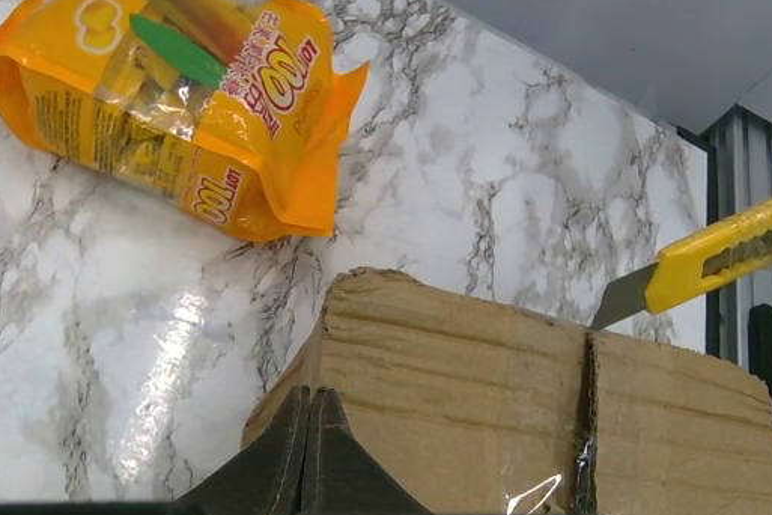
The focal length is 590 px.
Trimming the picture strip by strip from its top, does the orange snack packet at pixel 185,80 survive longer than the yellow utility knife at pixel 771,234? no
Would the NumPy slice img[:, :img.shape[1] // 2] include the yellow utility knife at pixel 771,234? no
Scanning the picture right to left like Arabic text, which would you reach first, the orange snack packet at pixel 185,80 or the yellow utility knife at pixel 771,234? the yellow utility knife
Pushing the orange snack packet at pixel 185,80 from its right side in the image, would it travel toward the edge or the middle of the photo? the edge
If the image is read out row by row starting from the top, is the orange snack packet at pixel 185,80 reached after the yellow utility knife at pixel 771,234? no
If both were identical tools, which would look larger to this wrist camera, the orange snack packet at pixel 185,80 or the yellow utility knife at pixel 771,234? the yellow utility knife
